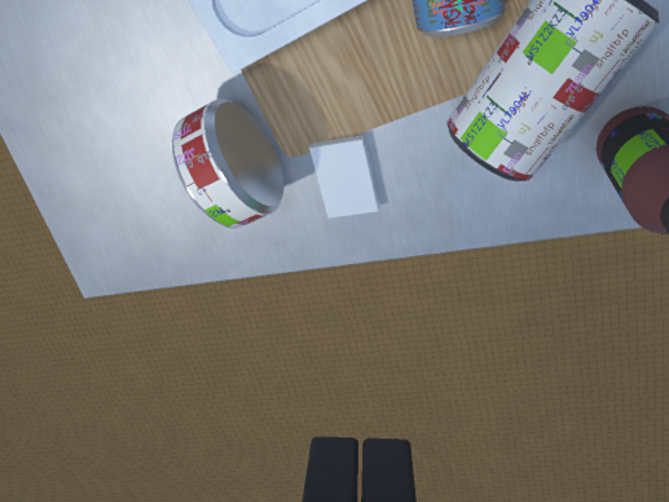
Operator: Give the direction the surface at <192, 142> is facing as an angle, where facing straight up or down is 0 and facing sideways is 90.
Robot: 44 deg
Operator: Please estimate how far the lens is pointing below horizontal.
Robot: 57 deg
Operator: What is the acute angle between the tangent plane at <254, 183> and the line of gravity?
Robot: 0 deg
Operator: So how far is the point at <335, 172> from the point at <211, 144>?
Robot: 10.3 cm
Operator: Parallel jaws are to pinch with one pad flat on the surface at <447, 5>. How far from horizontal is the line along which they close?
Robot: 77 deg
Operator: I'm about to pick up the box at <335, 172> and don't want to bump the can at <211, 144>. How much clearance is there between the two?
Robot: 2.4 cm
